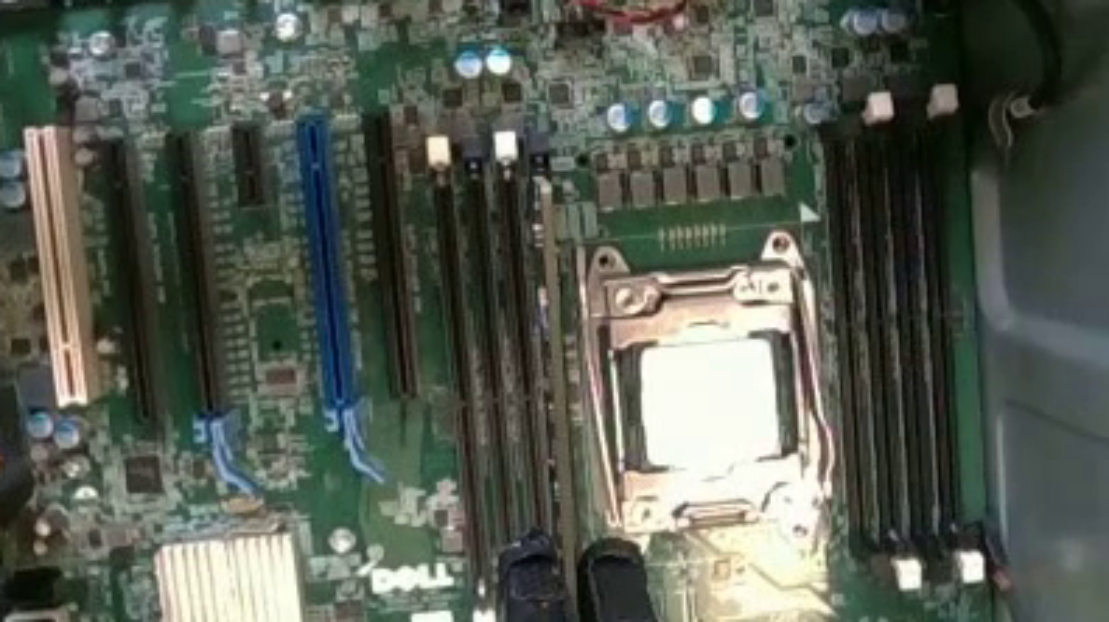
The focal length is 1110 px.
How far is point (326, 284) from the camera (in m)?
0.344
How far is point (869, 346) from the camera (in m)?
0.354
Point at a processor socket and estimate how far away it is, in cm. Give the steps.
Pixel: (704, 368)
Endpoints: (695, 270), (719, 521)
Size in pixels = sqrt((719 - 695)**2 + (521 - 270)**2) = 252 px
True size ~ 8.1 cm
Distance = focal length * true size / size in pixels = 1110 * 8.1 / 252 = 35.7 cm
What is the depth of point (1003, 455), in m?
0.348
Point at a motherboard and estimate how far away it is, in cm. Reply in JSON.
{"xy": [382, 278], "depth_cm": 34.8}
